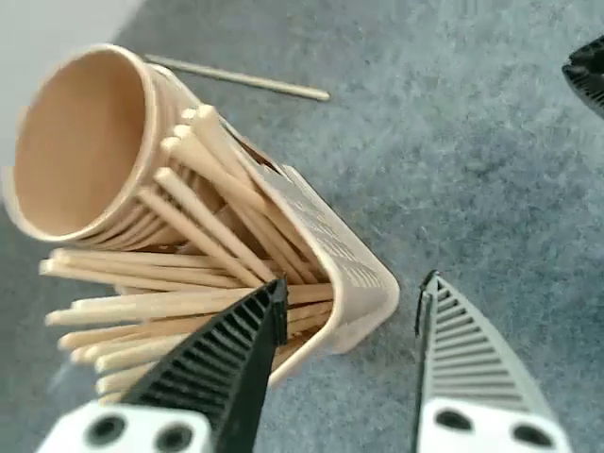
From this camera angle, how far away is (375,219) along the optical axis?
0.30 metres

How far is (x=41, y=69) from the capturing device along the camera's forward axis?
0.40 m

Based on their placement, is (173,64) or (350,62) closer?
(350,62)

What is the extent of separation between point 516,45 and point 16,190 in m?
0.31

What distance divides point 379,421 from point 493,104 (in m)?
0.23

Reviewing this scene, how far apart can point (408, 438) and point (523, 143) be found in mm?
203

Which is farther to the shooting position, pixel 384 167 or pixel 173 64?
pixel 173 64

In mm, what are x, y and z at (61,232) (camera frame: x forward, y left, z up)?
(168, 93, -2)

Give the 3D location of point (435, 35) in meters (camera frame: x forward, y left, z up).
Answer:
(0.320, -0.101, 0.143)

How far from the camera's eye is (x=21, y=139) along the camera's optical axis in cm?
17.0

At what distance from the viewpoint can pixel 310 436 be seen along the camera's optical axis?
0.29 metres

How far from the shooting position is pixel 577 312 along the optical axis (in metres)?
0.25

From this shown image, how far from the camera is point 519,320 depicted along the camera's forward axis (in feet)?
0.85

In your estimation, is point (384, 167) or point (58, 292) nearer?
point (384, 167)

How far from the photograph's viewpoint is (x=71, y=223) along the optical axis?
0.579 ft

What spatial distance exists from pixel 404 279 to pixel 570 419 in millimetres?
121

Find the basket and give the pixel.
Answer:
(331, 255)

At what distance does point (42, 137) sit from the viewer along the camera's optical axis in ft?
0.58
